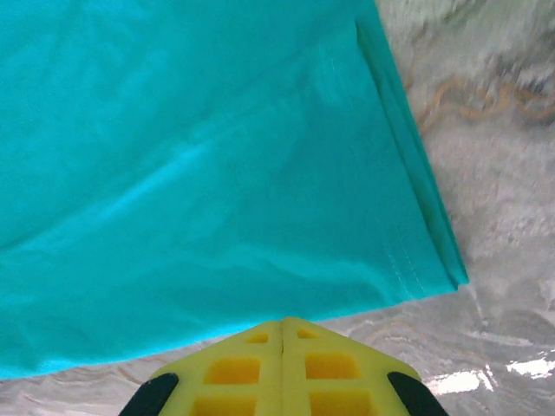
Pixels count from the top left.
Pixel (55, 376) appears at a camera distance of 25.0 centimetres.
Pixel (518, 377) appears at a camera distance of 14.2 centimetres.
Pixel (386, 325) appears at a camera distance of 16.1 centimetres.
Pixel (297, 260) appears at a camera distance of 17.4 centimetres.
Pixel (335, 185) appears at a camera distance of 16.6 centimetres.
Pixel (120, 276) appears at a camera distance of 21.9 centimetres.
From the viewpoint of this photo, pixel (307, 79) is 16.8 centimetres away.
